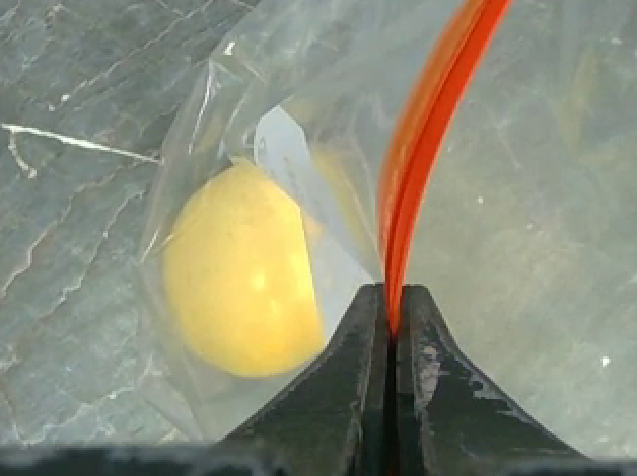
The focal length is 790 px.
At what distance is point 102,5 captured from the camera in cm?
34.0

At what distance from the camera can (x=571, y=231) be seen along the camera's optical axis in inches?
13.93

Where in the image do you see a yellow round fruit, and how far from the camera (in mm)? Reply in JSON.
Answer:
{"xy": [242, 270], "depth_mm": 291}

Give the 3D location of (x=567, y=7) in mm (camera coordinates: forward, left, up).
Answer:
(345, -113, 105)

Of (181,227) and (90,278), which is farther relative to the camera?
(90,278)

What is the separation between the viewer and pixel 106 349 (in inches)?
13.86

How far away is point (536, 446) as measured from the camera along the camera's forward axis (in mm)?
77

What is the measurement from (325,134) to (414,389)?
0.843ft

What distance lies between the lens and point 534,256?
0.35 meters

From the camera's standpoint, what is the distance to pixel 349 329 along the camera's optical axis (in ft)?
0.39

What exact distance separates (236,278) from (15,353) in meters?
0.12

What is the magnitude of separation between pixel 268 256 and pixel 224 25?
0.11m

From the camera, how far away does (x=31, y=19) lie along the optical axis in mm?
339

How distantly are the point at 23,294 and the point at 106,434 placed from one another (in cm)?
6.9

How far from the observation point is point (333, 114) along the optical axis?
34.5cm

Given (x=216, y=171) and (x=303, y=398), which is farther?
(x=216, y=171)

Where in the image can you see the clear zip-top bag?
[597, 219]

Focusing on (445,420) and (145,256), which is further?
(145,256)

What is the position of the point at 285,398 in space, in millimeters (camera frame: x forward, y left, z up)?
(95, 4, -19)
